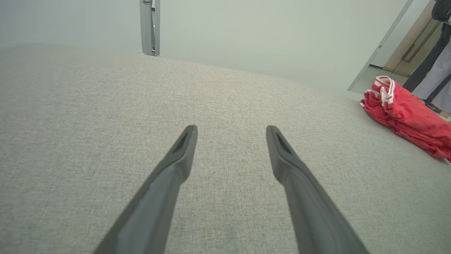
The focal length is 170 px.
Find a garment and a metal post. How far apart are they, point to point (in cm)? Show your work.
Garment: at (409, 120), depth ≈ 32.8 cm
Metal post: at (149, 26), depth ≈ 58.9 cm
Difference across the image ≈ 70.8 cm
Depth difference = 58.9 − 32.8 = 26.1 cm
Straight-line distance = √(difference across the image² + depth difference²) = √(70.8² + 26.1²) = 75.5 cm
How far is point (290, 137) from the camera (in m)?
0.253
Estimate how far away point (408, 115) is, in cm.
33.3
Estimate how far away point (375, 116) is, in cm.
36.6
